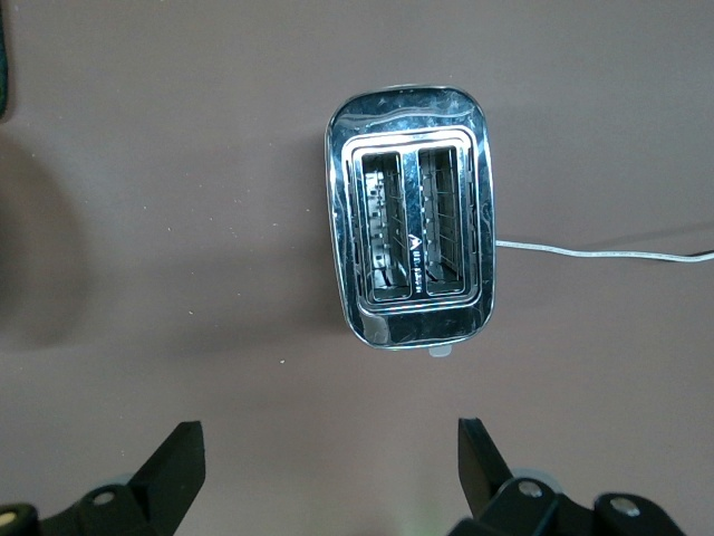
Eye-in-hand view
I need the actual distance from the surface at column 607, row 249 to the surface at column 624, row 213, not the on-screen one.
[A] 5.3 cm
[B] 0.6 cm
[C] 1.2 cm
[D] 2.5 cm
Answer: A
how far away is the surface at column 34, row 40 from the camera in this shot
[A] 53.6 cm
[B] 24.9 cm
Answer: A
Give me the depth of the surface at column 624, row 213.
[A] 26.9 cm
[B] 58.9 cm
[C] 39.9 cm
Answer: B
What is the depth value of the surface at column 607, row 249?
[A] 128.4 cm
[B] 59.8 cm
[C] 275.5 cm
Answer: B
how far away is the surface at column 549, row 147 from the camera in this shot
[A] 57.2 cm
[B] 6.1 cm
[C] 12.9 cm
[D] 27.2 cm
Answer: A
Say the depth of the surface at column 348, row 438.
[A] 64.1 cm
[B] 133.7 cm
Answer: A
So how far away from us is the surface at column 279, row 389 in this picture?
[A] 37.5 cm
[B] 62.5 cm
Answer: B
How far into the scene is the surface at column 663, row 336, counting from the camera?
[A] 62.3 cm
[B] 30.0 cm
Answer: A
